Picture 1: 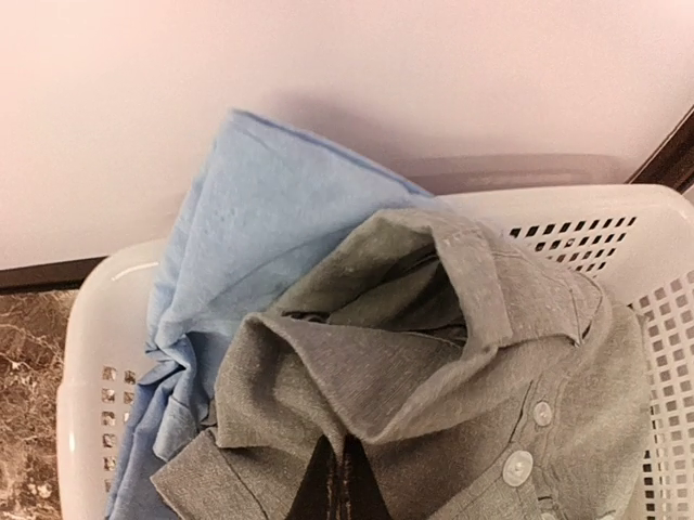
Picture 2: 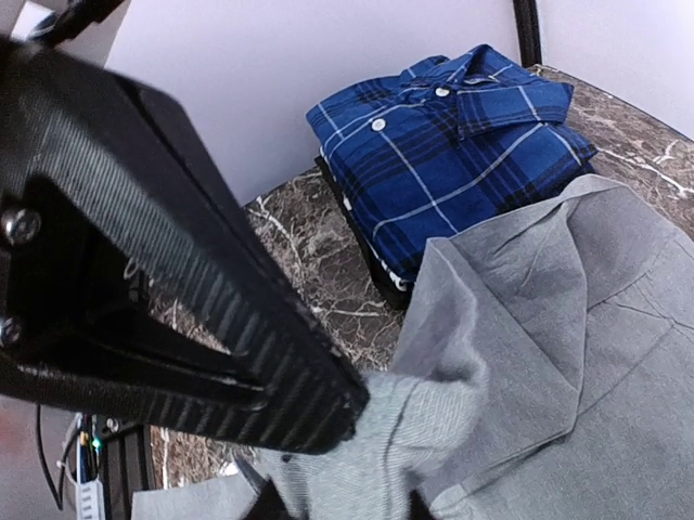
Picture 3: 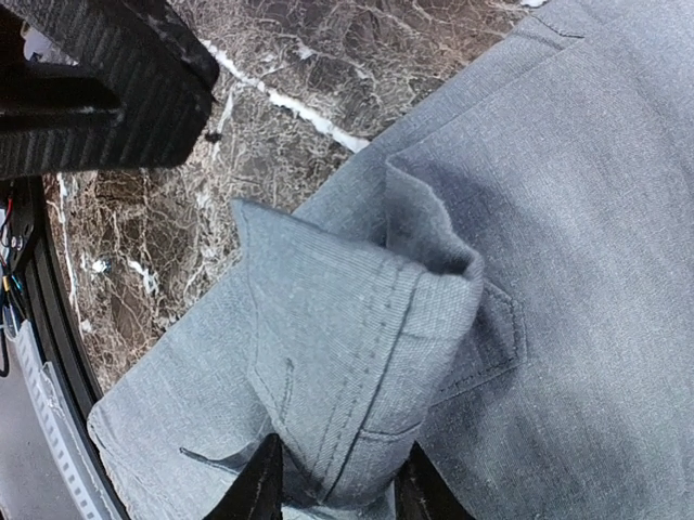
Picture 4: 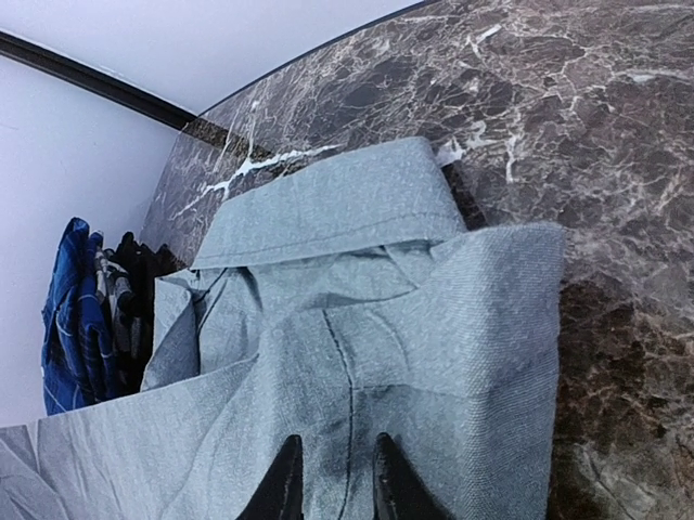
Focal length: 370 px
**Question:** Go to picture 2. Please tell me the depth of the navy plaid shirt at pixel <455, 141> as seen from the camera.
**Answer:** Relative to the camera, the navy plaid shirt at pixel <455, 141> sits at a depth of 30.0 cm.

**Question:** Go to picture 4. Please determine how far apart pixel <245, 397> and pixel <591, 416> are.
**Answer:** Pixel <245, 397> and pixel <591, 416> are 10.6 cm apart.

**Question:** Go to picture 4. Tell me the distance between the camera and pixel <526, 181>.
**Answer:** Measured from the camera, pixel <526, 181> is 8.9 cm away.

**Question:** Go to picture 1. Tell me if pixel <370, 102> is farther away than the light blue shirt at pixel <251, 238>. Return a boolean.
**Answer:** True

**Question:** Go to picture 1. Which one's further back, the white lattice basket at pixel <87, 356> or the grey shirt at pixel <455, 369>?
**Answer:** In terms of distance to the camera, between the white lattice basket at pixel <87, 356> and the grey shirt at pixel <455, 369> the larger belongs to the white lattice basket.

